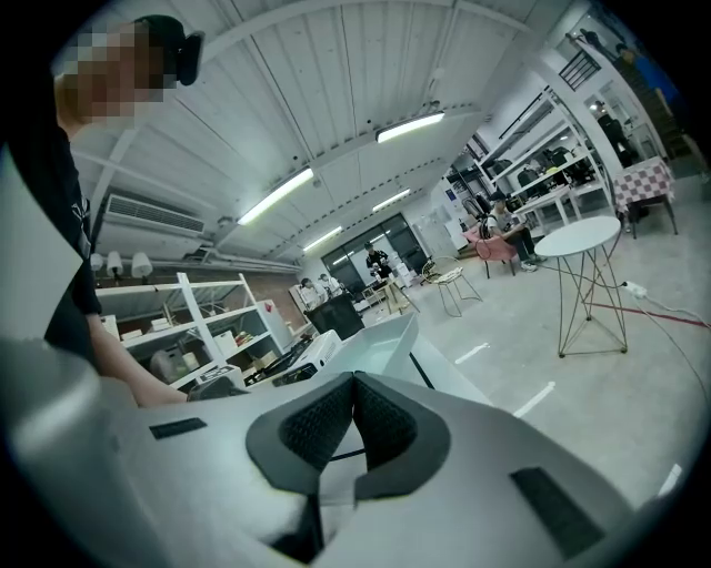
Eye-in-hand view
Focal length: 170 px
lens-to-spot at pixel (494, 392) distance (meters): 0.79
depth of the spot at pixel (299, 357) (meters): 0.47
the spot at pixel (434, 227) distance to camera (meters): 4.65
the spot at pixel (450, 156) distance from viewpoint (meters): 3.53
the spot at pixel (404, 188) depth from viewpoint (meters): 4.14
